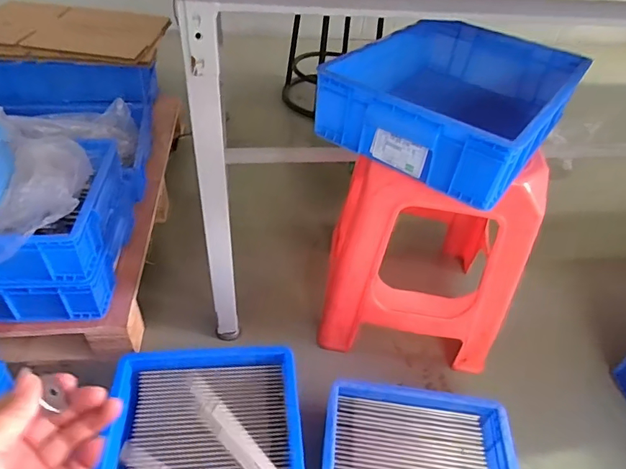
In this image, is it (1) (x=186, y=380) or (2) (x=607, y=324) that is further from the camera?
(2) (x=607, y=324)

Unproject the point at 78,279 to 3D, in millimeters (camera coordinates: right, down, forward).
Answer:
(-391, 75, 750)

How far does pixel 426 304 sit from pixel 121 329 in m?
0.561

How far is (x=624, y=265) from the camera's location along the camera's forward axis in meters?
1.302

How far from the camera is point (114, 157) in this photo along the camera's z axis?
864mm

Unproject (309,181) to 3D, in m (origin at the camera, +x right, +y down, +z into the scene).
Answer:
(-0.011, -0.183, 1.560)

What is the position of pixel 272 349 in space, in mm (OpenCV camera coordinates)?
(-76, 214, 840)

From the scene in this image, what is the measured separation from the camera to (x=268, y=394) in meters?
0.793

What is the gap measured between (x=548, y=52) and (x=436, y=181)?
1.239 ft

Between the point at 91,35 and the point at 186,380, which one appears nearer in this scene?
the point at 186,380

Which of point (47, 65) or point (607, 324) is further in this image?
point (607, 324)

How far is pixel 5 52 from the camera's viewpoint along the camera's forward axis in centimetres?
108.2

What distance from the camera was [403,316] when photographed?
83.6 cm

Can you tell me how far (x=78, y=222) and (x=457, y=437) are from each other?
0.716 metres

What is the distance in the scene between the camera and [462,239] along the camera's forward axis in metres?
1.097

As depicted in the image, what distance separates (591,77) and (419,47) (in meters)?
1.985

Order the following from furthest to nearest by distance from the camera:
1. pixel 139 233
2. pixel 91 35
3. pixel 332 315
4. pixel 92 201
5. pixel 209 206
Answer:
pixel 91 35
pixel 139 233
pixel 332 315
pixel 92 201
pixel 209 206

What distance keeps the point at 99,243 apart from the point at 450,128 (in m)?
0.617

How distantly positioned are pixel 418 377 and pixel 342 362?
15.7 centimetres

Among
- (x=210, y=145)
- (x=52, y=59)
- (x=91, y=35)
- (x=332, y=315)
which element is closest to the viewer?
(x=210, y=145)

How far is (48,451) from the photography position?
0.323m

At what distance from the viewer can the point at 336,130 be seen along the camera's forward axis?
0.675 m

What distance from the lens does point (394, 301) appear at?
2.714 feet
